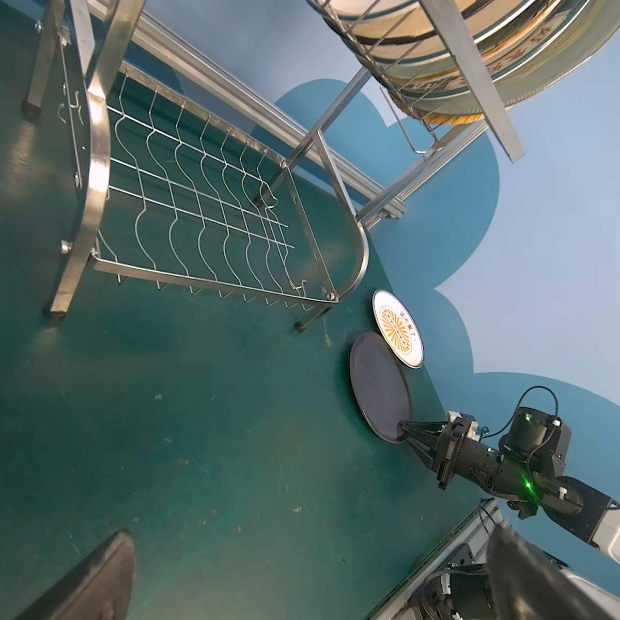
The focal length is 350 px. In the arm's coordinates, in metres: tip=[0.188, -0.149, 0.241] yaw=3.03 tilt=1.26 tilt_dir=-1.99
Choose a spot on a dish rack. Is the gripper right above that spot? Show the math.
Dish rack: at (96, 161)
Going straight down, the gripper lands at: (67, 587)
Gap right in the picture ≈ -0.095 m, after correcting for the viewing angle (in raw pixels, the point is right of the landing spot)
Gap up in the picture ≈ 0.185 m
Picture right, in the arm's axes = (cos(yaw), sin(yaw)) = (cos(3.03), sin(3.03)) = (-0.994, 0.111)
Picture up, in the arm's axes = (-sin(yaw), cos(yaw)) = (-0.111, -0.994)
Move = gap right · picture right + gap up · picture up = -0.095 · (-0.994, 0.111) + 0.185 · (-0.111, -0.994) = (0.074, -0.194) m
Goal = tip + move = (0.188, -0.149) + (0.074, -0.194) = (0.262, -0.343) m
Length of the move = √(0.074² + (-0.194)²) = 0.208 m
Lined up (within 0.02 m)? 0.208 ≥ 0.02, so no
